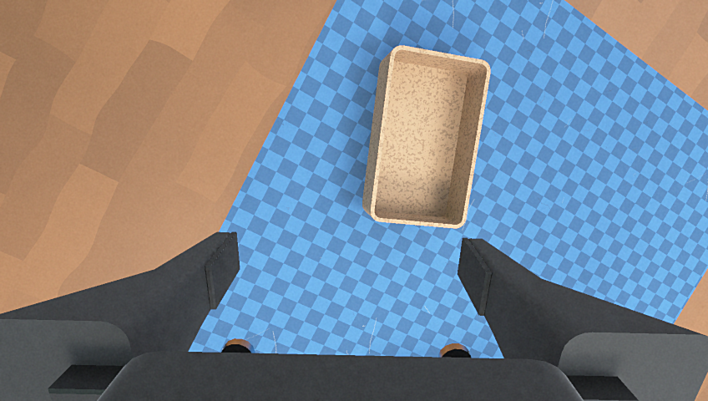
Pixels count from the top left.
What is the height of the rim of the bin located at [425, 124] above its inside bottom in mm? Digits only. 24
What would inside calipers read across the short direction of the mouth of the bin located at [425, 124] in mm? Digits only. 55
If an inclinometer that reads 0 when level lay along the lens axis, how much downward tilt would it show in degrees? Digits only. 77
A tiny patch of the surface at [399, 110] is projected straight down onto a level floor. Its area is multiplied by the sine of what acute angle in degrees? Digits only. 90
